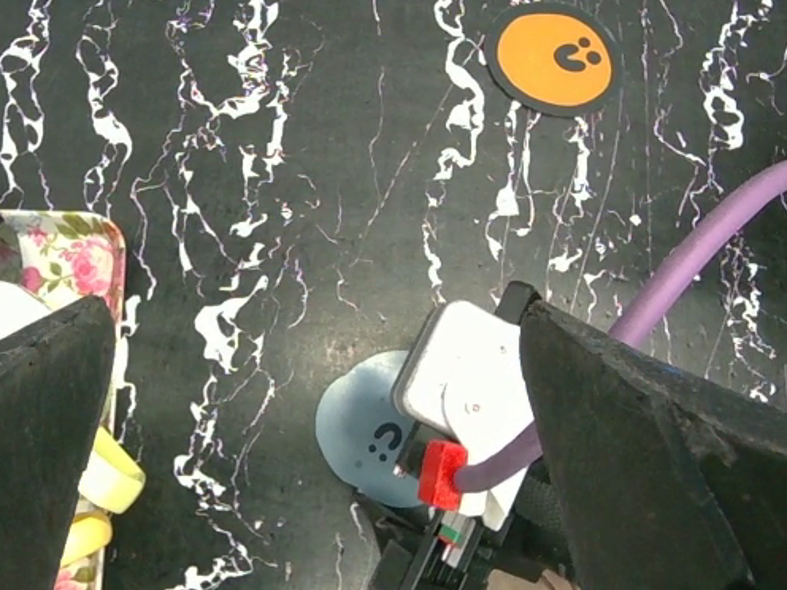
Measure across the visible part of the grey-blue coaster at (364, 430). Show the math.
True span ≈ 7.2 cm
Edges: (358, 363), (371, 498)
Apparent span = √((371 − 358)² + (498 − 363)²) = 136 px
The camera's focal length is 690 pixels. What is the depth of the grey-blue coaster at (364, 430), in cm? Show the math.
Depth = focal length × true span ÷ apparent span = 690 × 7.2 ÷ 136 = 36.5 cm
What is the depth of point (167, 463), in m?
0.372
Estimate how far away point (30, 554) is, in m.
0.108
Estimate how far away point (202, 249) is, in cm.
40.2
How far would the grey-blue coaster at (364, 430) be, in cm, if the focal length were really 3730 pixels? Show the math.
Depth = focal length × true span ÷ apparent span = 3730 × 7.2 ÷ 136 = 197.5 cm
